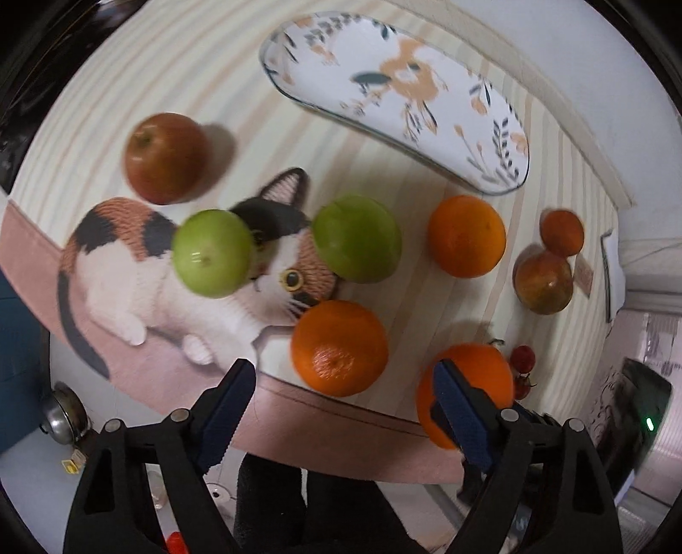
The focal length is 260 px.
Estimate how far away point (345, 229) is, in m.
0.16
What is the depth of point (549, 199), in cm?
25.5
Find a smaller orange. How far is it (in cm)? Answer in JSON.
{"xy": [340, 347], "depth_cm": 15.9}
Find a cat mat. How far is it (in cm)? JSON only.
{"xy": [128, 272], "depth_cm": 16.5}
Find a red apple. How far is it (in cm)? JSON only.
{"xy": [166, 158], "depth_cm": 11.7}
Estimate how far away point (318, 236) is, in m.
0.17
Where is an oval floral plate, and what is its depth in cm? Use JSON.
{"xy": [397, 93], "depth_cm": 19.6}
